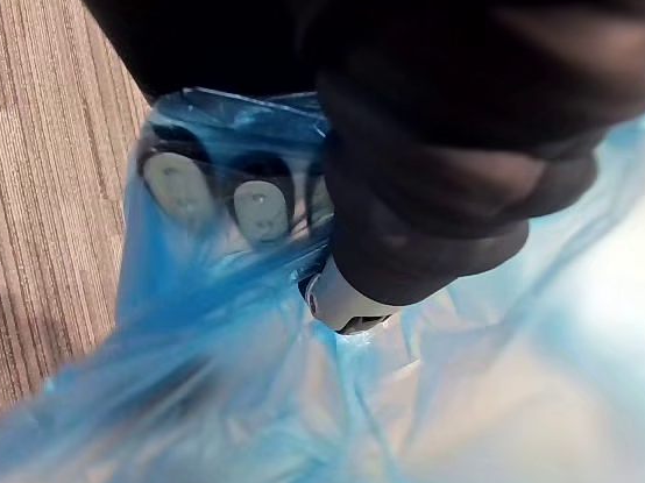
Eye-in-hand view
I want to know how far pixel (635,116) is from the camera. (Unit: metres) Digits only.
0.060
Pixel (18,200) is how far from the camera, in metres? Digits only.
0.501
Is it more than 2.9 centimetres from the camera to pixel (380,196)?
Yes
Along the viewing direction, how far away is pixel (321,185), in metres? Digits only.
0.095
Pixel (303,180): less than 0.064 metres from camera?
No
